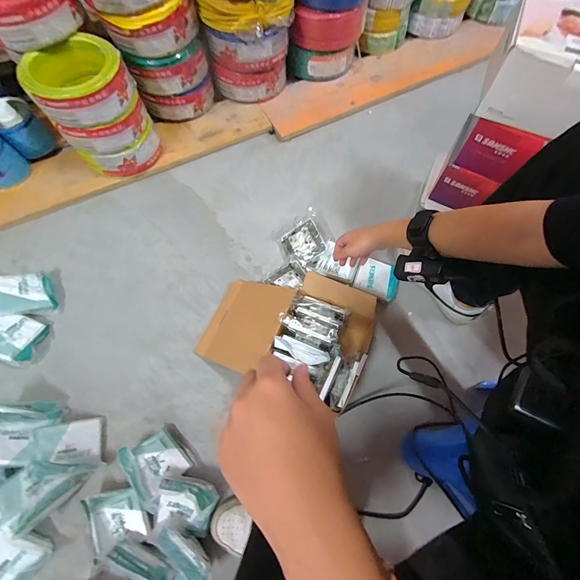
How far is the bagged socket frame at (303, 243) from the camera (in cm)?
70.0
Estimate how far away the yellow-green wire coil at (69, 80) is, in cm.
61.3
